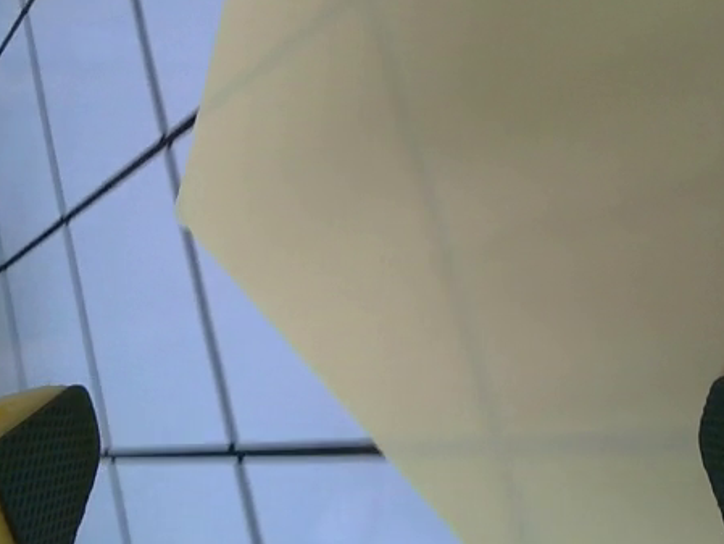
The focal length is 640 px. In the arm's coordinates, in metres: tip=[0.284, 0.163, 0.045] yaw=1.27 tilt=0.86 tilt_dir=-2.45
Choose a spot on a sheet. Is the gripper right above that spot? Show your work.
Sheet: at (563, 108)
Where the gripper would land: (533, 356)
Offset right in the image ≈ 0.007 m
Offset up in the image ≈ 0.046 m
Image right, in the arm's axes = (cos(yaw), sin(yaw)) = (cos(1.27), sin(1.27)) = (0.296, 0.955)
Image up, in the arm's axes = (-sin(yaw), cos(yaw)) = (-0.955, 0.296)
Move = offset right × image right + offset up × image up = 0.007 × (0.296, 0.955) + 0.046 × (-0.955, 0.296) = (-0.042, 0.020) m
Goal = tip + move = (0.284, 0.163) + (-0.042, 0.020) = (0.242, 0.183) m
Length of the move = √((-0.042)² + 0.020²) = 0.047 m
Lined up (within 0.02 m)? 0.047 ≥ 0.02, so no
